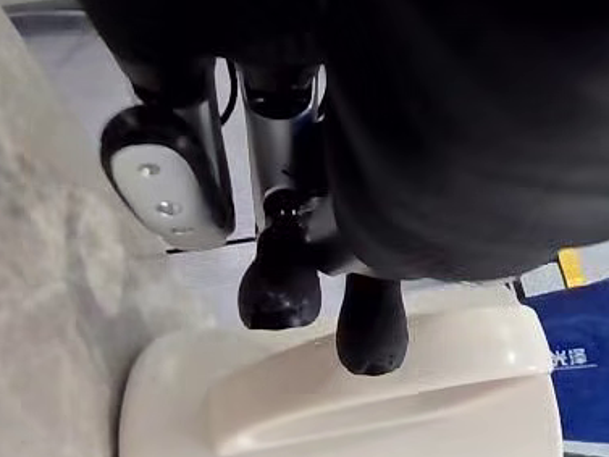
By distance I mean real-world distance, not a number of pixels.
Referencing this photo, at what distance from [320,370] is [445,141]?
0.285 feet

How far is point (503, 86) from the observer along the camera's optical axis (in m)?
0.047

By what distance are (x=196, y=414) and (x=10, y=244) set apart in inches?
2.39

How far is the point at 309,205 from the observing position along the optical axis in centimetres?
11.3

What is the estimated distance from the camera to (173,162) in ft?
0.343

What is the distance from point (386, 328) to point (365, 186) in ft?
0.158

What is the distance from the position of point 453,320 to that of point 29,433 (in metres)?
0.098

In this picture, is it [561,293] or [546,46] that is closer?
[546,46]

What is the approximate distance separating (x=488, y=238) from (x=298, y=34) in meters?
0.039

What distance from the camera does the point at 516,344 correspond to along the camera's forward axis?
0.122 meters

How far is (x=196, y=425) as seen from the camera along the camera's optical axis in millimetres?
129

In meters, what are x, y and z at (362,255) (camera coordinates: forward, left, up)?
(0.084, -0.010, -0.005)

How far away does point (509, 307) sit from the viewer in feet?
0.414

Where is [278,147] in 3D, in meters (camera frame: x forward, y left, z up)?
(0.112, 0.005, 0.018)

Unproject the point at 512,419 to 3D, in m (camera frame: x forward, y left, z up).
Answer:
(0.122, -0.056, -0.051)

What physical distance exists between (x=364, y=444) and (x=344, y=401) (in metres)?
0.015

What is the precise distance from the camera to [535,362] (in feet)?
0.400

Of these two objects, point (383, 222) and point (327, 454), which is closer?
point (383, 222)

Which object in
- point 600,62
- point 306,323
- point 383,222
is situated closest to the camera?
point 600,62

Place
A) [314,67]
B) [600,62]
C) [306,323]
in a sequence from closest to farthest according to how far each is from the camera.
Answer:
[600,62], [314,67], [306,323]

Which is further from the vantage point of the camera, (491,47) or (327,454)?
(327,454)

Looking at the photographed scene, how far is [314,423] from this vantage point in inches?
4.82

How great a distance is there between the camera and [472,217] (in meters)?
0.061
